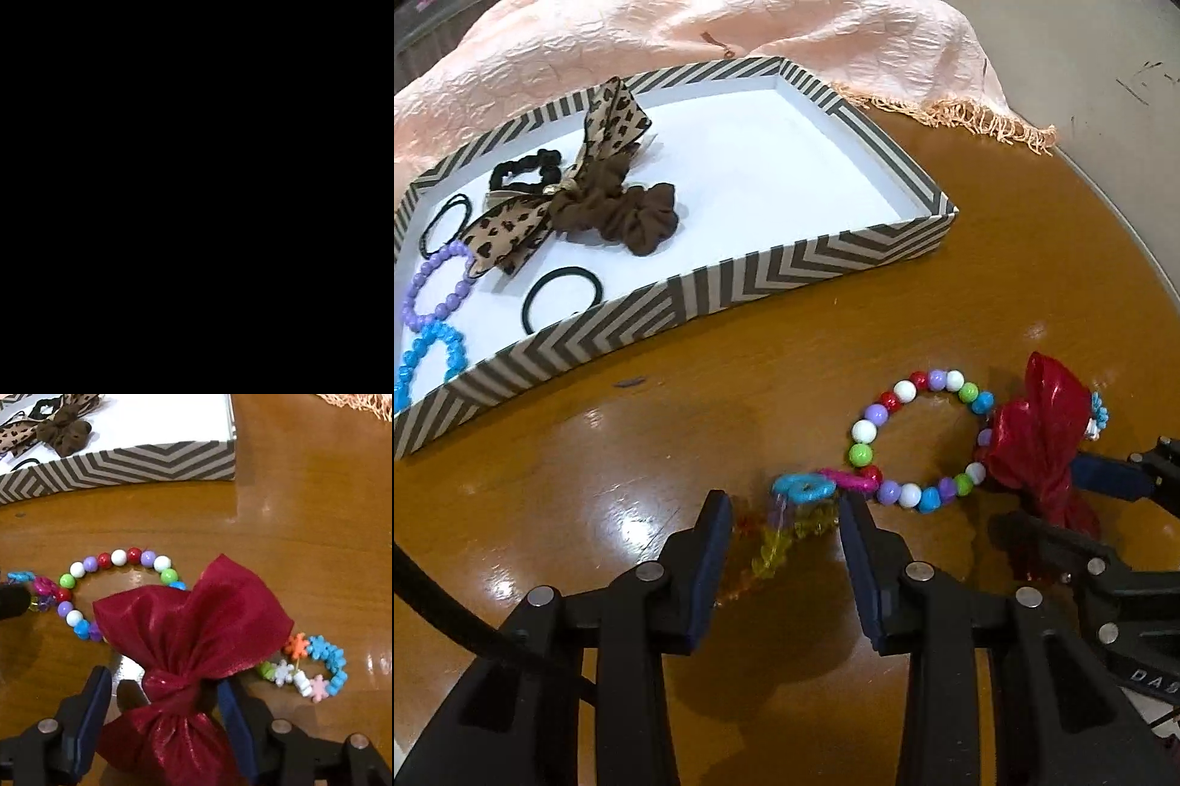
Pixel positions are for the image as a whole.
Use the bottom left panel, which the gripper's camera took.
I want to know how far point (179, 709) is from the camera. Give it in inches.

4.1 inches

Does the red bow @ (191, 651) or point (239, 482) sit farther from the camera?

Point (239, 482)

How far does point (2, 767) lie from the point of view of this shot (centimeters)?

5.2 centimeters

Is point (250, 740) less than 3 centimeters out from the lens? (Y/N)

N

